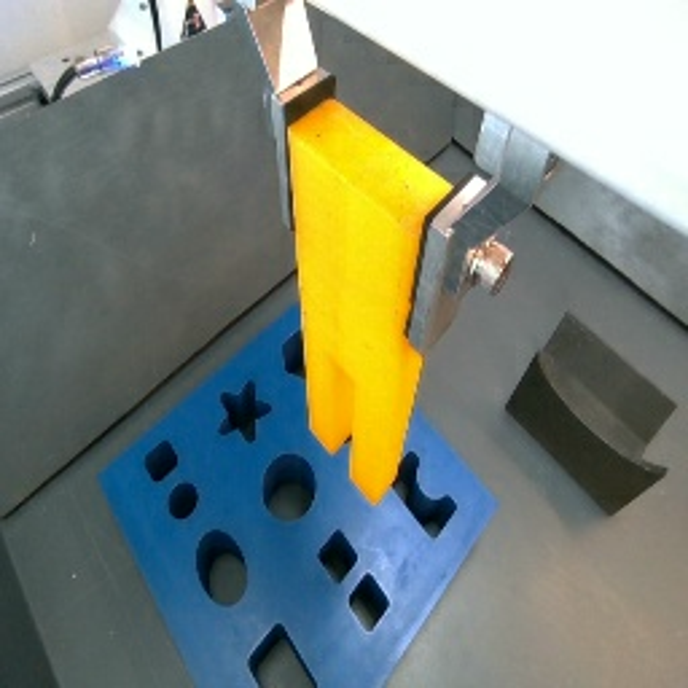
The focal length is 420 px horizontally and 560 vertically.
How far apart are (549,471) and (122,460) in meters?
0.384

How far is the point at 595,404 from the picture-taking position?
0.438m

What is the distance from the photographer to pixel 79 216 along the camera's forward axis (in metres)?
0.371

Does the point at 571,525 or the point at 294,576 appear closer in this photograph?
the point at 294,576

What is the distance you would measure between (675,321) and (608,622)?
304 mm

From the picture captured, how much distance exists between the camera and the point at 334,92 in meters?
0.142

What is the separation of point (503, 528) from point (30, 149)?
0.477m

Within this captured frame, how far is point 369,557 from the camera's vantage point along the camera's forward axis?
312mm

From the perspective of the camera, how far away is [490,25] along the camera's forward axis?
0.070 metres

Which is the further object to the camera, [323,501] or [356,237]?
[323,501]

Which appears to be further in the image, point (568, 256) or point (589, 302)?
point (568, 256)

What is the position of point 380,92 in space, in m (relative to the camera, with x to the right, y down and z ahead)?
(0.056, -0.242, 0.531)

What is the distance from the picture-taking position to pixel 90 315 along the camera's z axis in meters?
0.381

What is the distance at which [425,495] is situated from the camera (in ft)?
1.101

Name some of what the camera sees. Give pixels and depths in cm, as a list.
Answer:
- blue block [243,538]: 31.3 cm

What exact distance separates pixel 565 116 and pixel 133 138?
16.21 inches

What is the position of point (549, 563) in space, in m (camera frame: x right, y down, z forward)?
(0.187, 0.142, 0.365)

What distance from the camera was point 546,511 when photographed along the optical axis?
1.266 ft
